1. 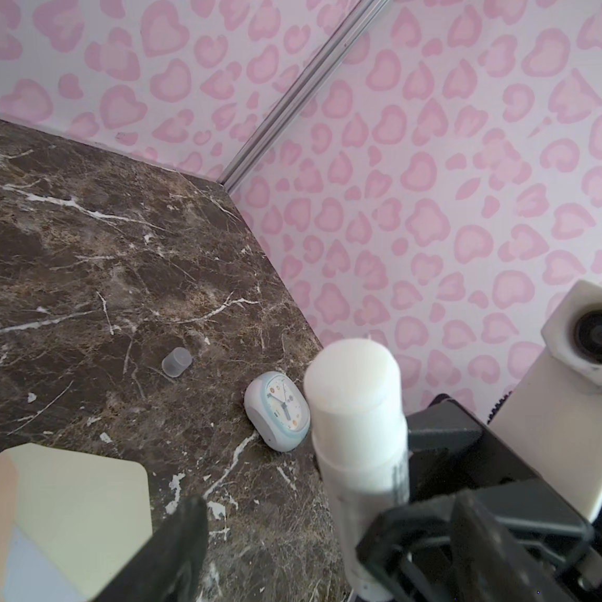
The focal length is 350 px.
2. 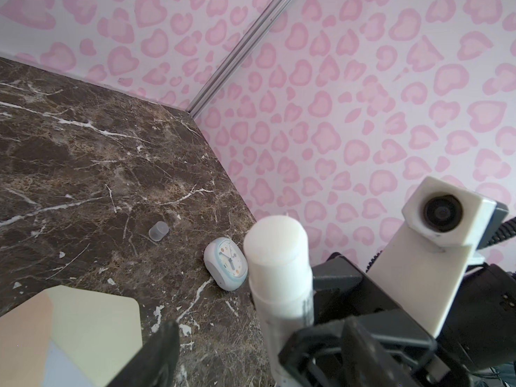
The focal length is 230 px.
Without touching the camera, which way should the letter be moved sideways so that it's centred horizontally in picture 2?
right
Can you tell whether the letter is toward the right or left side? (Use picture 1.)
left
